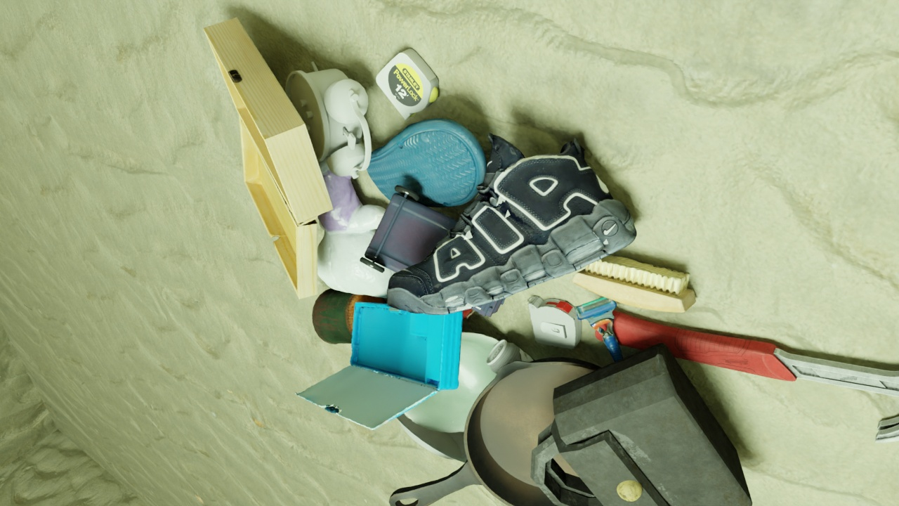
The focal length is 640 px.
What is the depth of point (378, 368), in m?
0.75
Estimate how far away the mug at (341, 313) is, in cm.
95.2
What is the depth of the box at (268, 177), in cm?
78.8
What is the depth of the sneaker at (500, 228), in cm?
62.6
